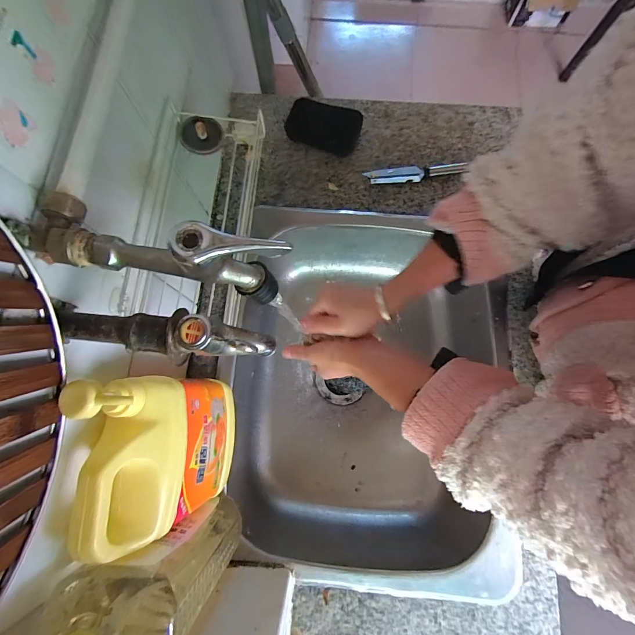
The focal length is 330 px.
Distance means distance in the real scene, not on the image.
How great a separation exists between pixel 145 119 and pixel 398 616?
675 millimetres

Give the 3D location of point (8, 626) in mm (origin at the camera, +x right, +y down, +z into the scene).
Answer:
(-219, 219, 232)

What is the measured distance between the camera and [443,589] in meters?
0.431

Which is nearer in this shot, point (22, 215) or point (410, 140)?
point (22, 215)

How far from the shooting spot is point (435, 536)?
1.647ft

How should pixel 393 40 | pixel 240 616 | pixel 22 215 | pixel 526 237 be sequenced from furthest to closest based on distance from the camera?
1. pixel 393 40
2. pixel 240 616
3. pixel 526 237
4. pixel 22 215

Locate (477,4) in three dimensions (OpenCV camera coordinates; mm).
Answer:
(771, -1501, 1568)

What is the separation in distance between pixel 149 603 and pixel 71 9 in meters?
0.511

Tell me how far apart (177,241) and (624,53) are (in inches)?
13.14

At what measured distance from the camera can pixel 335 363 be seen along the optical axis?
0.393m

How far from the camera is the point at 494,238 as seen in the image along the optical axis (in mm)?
303

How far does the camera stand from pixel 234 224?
1.817 feet

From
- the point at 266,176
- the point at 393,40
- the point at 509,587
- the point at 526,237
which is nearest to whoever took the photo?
the point at 526,237

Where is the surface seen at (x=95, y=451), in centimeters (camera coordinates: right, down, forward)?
(-18.2, 10.9, 26.7)

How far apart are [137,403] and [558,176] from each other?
1.349 feet

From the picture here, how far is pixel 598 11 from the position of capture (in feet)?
4.837

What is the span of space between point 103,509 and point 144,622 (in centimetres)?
13.5

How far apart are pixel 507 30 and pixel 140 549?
2.281m

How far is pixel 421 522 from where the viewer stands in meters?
0.553

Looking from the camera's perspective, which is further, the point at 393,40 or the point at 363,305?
the point at 393,40

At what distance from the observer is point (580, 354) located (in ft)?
1.121

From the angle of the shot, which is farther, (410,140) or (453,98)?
(453,98)

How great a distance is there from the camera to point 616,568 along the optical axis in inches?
7.21
